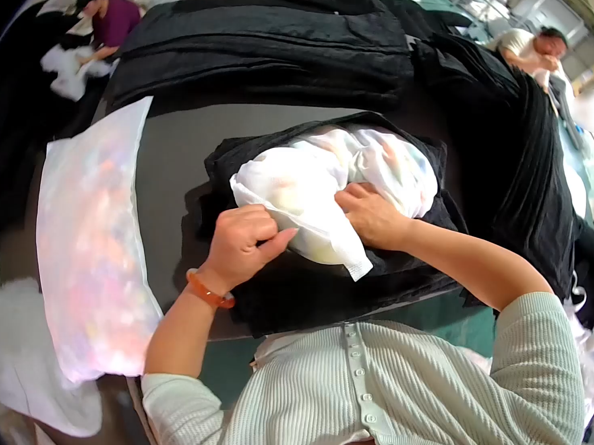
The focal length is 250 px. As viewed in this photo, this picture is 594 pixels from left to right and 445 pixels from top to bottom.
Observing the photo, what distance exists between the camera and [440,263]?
0.29 m

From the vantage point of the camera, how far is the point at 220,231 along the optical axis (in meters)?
0.24

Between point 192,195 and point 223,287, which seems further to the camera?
point 192,195

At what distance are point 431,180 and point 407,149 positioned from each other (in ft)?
0.24

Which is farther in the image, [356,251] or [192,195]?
[192,195]

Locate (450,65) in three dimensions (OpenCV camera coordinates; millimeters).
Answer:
(422, -469, 504)

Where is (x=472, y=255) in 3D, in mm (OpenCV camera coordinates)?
(223, 40, 258)

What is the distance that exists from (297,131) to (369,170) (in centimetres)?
12.9

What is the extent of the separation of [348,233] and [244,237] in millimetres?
114

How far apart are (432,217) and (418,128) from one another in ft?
1.52

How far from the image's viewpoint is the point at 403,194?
0.37m

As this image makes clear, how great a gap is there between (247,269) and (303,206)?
92mm

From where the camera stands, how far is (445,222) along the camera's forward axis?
436 millimetres

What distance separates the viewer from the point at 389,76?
1.978 feet

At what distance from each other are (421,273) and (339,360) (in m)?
0.30

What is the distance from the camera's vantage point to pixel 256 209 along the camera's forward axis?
0.27 meters

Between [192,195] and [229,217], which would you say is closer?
[229,217]

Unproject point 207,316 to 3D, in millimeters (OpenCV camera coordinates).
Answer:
(-112, 112, 274)

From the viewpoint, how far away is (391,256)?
0.46 metres

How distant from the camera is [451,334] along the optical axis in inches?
53.79

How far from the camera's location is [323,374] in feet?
0.83
